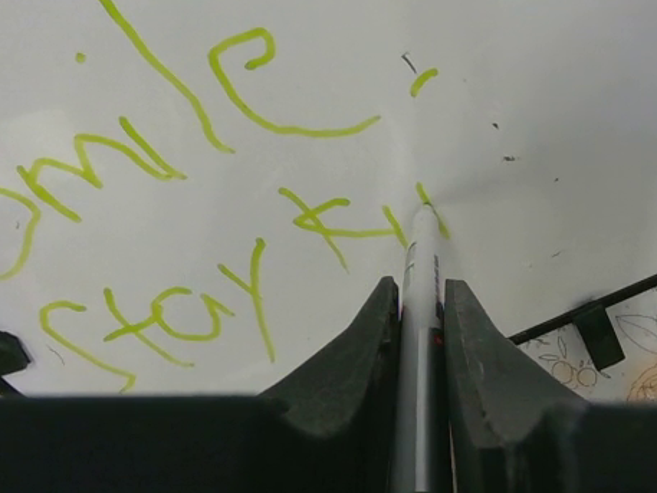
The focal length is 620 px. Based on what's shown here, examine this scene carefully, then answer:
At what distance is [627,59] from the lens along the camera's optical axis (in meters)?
0.183

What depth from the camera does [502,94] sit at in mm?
190

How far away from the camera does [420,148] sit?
0.200m

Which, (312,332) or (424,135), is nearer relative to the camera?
(424,135)

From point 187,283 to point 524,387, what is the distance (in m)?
0.166

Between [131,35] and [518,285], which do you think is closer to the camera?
[131,35]

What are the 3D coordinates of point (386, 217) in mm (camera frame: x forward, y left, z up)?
(215, -20, 10)

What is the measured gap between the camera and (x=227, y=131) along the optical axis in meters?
0.197

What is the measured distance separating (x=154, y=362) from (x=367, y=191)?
4.21 inches

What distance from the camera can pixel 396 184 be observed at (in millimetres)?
208

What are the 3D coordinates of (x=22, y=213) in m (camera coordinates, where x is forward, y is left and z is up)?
(0.213, 0.095, 0.011)

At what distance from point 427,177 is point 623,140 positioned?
2.71 inches

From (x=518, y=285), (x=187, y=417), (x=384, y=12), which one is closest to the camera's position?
(x=187, y=417)

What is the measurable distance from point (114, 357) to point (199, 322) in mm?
35

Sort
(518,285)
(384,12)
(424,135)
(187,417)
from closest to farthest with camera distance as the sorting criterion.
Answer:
(187,417)
(384,12)
(424,135)
(518,285)

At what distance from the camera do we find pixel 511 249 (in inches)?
8.80

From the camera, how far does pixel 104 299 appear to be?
0.232 meters

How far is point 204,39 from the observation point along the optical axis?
0.593 ft

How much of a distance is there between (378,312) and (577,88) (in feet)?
0.385

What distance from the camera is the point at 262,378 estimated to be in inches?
10.05

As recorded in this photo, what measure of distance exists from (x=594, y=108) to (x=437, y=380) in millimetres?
129

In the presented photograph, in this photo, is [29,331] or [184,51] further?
[29,331]

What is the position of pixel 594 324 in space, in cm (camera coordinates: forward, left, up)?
(23.4, -10.5, -3.1)
